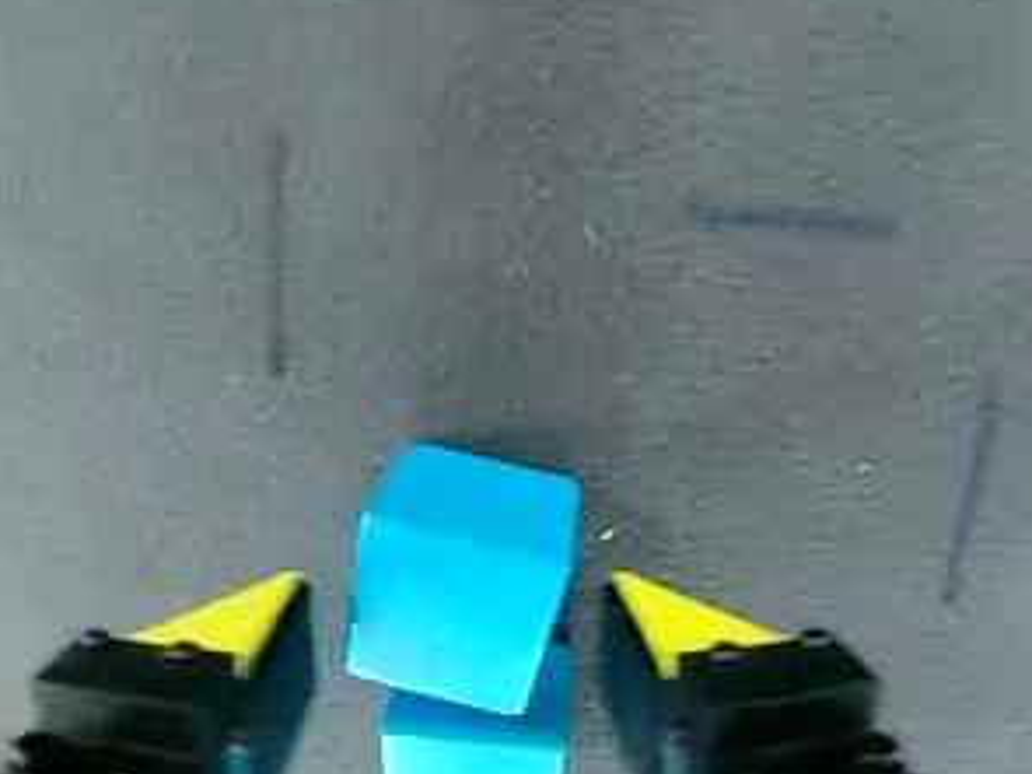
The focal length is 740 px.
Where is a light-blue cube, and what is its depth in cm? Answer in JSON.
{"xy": [463, 534], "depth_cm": 9.9}
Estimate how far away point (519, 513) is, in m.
0.105
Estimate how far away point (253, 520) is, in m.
0.136
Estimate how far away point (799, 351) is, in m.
0.115
